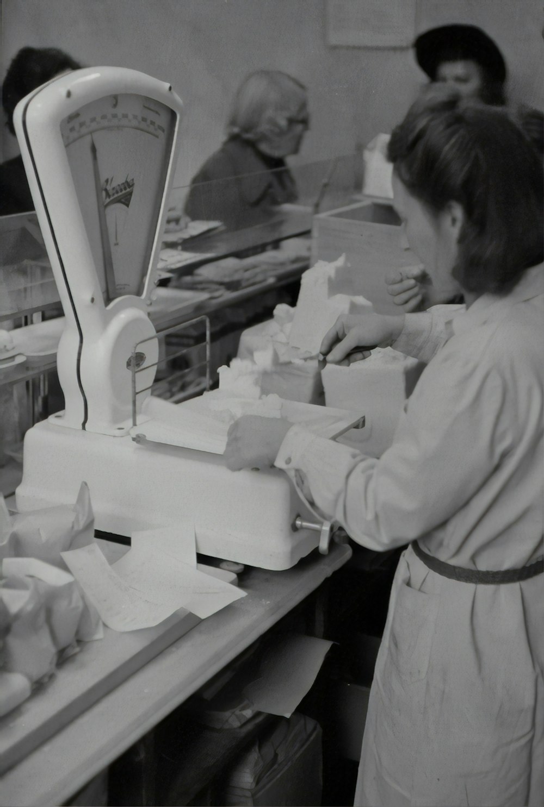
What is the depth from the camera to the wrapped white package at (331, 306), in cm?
177.0
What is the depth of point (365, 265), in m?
2.014
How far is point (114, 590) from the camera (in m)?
1.127
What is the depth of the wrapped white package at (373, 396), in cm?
163.0
